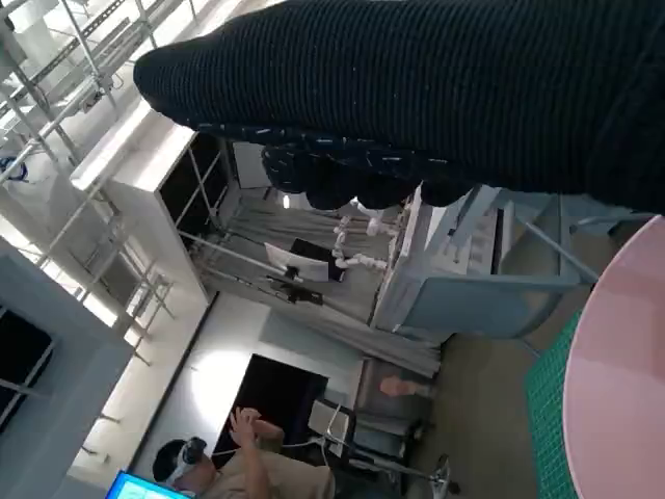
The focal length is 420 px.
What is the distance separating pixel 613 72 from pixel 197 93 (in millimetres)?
68

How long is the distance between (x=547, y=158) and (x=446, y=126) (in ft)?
0.052

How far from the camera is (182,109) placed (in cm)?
8.4

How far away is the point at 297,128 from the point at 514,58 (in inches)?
1.45

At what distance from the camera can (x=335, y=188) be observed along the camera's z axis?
0.427 ft

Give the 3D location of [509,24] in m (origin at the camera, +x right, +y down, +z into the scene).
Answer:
(0.026, -0.033, 0.061)

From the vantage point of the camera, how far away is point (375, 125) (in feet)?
0.231

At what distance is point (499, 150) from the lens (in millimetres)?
65

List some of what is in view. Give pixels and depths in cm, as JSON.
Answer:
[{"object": "person", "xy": [281, 476], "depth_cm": 159.5}]

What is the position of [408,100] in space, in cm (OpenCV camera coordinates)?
(1.3, -2.4, 6.8)

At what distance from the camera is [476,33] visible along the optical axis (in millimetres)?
62

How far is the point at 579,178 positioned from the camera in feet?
0.204

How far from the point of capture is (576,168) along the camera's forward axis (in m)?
0.061

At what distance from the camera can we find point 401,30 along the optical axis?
0.066 metres
